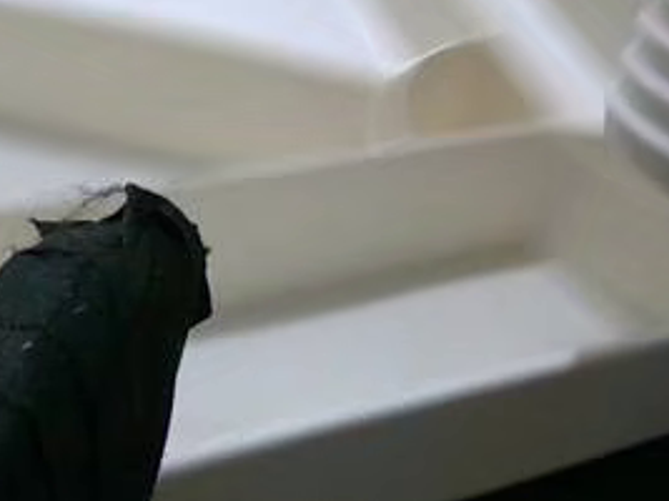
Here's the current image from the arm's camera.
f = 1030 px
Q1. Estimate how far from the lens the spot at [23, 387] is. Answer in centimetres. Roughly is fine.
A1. 7 centimetres

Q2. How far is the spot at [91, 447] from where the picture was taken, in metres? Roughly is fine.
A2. 0.08 metres

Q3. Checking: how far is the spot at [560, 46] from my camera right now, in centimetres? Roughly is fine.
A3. 24 centimetres

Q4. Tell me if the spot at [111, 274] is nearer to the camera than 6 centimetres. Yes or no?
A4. No

